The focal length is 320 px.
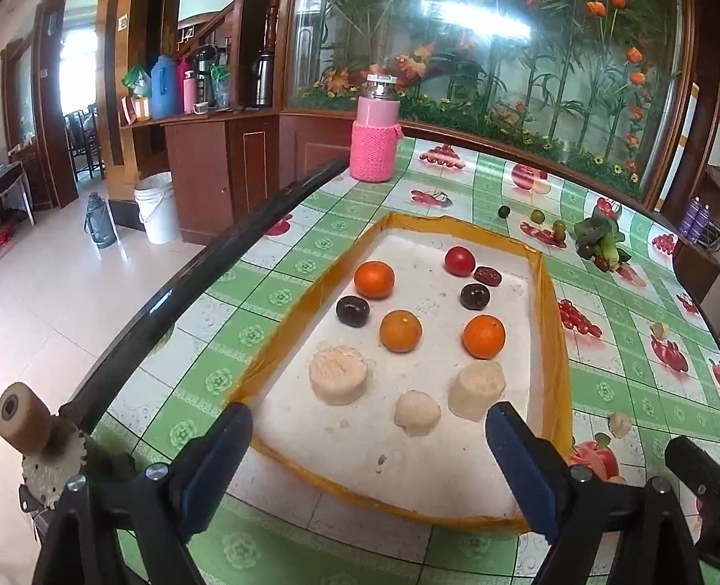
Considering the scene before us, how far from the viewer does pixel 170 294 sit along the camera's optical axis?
254mm

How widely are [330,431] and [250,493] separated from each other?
63mm

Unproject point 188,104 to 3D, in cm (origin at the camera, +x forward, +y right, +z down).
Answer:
(119.8, -82.7, -92.7)

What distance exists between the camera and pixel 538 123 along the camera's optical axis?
3.512 feet

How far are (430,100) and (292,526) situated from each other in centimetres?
143.9

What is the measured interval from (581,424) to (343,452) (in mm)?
189

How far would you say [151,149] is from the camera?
1543 mm

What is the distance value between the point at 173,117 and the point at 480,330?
5.484ft

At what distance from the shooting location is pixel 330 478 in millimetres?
159

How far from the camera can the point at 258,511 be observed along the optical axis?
140 mm

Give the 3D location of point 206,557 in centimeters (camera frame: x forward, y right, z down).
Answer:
(11.2, -8.4, 13.9)

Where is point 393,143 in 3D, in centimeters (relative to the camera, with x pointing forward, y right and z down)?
(47.8, 5.2, -24.2)

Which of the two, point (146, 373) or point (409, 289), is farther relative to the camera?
point (409, 289)

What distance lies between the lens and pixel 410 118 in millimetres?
1187

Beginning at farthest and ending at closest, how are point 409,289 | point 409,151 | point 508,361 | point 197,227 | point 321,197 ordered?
point 197,227 > point 409,151 > point 321,197 > point 409,289 > point 508,361

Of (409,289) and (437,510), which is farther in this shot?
(409,289)

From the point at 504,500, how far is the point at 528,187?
1.954 feet

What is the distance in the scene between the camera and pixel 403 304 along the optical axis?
28.4cm

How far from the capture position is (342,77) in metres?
1.16

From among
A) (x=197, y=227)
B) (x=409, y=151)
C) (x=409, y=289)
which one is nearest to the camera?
(x=409, y=289)

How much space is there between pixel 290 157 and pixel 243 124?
278 mm

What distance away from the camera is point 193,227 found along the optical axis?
1.56 meters

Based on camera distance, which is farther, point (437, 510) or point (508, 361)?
point (508, 361)
